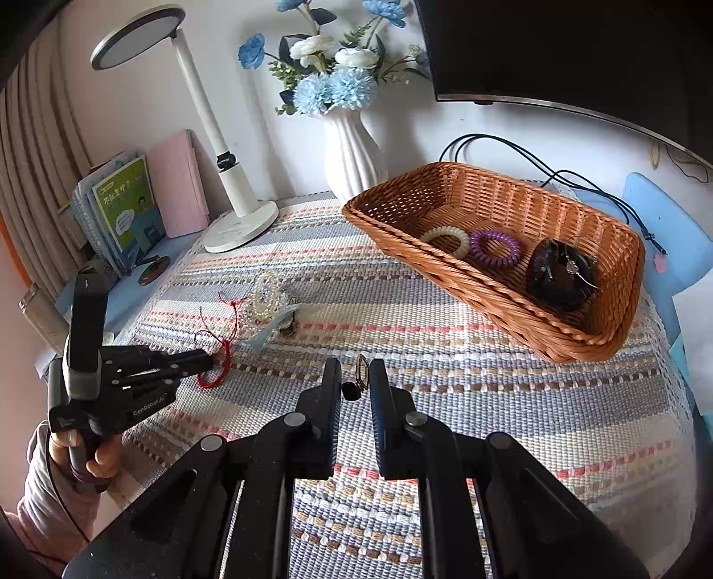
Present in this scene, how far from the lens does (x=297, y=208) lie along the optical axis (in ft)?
1.574

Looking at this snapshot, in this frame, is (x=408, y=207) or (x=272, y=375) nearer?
(x=272, y=375)

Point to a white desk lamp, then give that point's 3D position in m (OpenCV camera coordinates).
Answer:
[241,223], at (-0.214, -0.136, 0.468)

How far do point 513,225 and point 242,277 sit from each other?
0.362 m

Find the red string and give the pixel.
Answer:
(219, 365)

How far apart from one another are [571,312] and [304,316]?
255 millimetres

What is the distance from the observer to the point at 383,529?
123 mm

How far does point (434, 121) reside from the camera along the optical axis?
1.237 ft

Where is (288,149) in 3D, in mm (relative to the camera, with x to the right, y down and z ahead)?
(-131, -284, 468)

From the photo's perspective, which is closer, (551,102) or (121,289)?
(551,102)

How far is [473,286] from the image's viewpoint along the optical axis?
6.67 inches

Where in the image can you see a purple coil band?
(495, 247)

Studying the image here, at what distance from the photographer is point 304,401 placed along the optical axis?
9.0 centimetres

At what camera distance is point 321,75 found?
269 millimetres

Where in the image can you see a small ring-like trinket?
[362, 373]

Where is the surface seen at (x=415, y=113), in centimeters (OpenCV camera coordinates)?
(10.0, -30.4, 37.4)

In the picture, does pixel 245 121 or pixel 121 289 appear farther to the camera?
pixel 121 289

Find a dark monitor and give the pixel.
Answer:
(579,54)

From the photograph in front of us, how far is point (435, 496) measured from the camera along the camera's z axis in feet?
0.161

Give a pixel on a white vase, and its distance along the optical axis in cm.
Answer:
(352,152), 34.8 cm

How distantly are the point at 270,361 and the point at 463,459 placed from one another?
212 millimetres

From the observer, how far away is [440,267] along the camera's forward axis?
0.191m

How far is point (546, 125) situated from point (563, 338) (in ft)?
1.385
